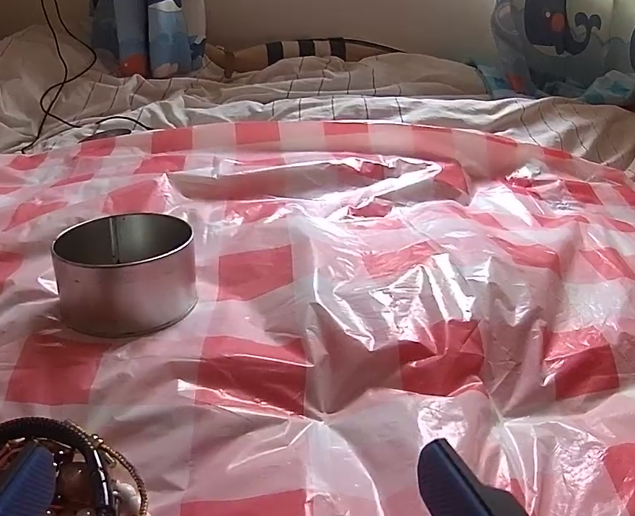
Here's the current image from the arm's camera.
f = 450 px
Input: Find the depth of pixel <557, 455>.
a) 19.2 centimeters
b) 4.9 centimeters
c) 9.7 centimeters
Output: a
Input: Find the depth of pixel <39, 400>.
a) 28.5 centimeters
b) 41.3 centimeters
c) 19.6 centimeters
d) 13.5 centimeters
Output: c
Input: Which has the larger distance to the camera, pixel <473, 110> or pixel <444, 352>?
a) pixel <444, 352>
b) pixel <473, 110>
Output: b
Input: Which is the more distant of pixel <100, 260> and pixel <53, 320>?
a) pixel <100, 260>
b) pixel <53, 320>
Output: a
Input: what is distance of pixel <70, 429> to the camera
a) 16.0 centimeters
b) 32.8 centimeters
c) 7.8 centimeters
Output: a
